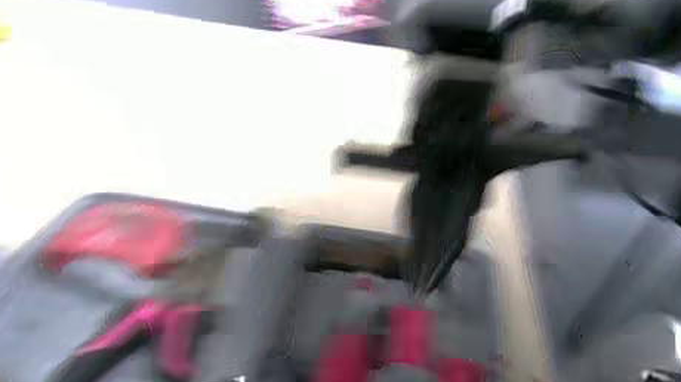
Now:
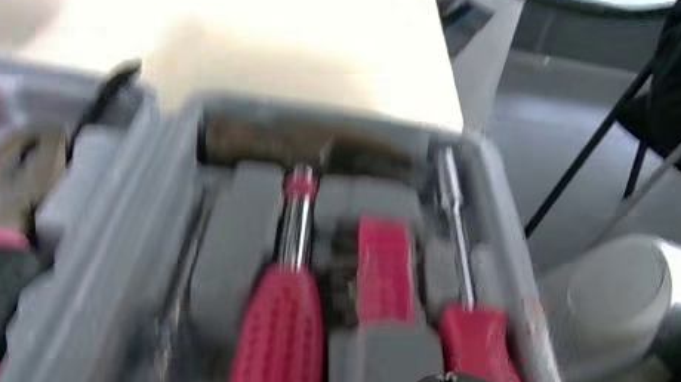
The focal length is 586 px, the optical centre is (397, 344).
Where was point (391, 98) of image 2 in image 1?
hidden
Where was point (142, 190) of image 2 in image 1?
[267, 285]
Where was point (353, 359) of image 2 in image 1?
out of view
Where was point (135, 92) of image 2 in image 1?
[264, 224]
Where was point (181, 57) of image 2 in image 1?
[291, 196]
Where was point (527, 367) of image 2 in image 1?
out of view
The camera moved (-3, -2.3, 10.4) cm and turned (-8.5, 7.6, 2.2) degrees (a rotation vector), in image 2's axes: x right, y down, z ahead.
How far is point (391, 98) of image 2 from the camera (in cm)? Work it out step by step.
Same point in image 1: hidden, so can't triangulate
Depth ≈ 28.2 cm
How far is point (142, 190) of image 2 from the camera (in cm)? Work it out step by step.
Same point in image 1: (267, 285)
Lens distortion: small
Without the rotation = (267, 285) rotated by (8.5, -7.6, -2.2) degrees = (174, 198)
Disparity in x = 174 - 142 = 32 px
Pixels from centre = 174 - 397 = -223 px
Depth = (focal length × move right - pixels from centre × move ahead) / disparity = (586 × (-3) - (-223) × 10.4) / 32 = (-1758 - (-2319.2)) / 32 = 561.2 / 32 = 17.5 cm
